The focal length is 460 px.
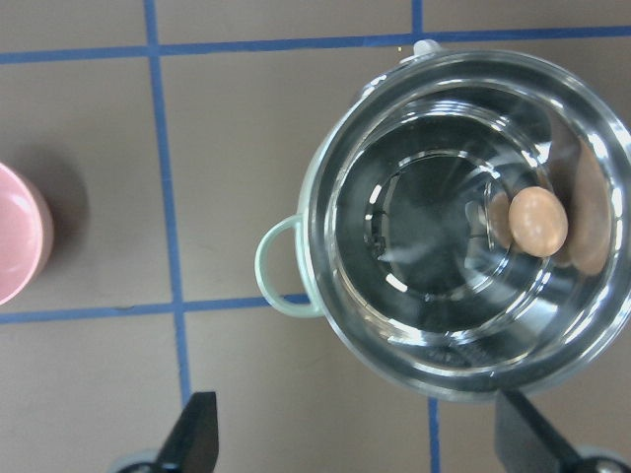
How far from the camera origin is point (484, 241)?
408 millimetres

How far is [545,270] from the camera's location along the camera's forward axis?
384mm

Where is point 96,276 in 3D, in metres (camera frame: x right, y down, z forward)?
(-0.210, 0.038, 0.428)

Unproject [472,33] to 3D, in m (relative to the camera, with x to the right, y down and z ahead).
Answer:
(0.143, -0.189, 0.427)

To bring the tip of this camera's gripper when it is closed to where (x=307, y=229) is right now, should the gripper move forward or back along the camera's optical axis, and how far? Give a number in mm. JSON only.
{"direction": "forward", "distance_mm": 146}

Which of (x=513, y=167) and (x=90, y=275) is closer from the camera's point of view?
(x=513, y=167)

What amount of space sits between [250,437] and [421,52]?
38.5 cm

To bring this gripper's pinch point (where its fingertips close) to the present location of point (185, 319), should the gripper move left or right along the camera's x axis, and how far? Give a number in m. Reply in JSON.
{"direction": "left", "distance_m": 0.140}

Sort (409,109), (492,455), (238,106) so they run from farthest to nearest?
(492,455)
(238,106)
(409,109)

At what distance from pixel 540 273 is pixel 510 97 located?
0.152 m

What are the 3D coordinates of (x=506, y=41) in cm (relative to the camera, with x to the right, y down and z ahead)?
(17.6, -18.3, 42.9)

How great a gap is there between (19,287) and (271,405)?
0.805 feet

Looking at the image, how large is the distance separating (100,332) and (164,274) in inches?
3.26

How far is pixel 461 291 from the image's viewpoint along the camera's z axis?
410mm

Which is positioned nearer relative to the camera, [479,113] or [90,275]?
[479,113]

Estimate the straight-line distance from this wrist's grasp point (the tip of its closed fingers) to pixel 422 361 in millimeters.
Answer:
178

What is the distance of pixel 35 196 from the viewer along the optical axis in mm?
373

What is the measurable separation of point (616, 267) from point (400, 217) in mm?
166

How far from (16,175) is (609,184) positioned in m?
0.454

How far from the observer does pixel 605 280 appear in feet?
1.100

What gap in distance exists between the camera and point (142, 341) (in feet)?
1.427

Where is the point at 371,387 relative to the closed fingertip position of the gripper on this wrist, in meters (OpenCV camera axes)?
(0.039, 0.091, 0.288)

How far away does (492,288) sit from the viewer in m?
0.407

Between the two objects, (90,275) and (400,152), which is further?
(90,275)

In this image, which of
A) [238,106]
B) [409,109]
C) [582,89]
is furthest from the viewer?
[238,106]

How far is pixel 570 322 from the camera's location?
34.3 centimetres

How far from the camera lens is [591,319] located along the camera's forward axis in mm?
333
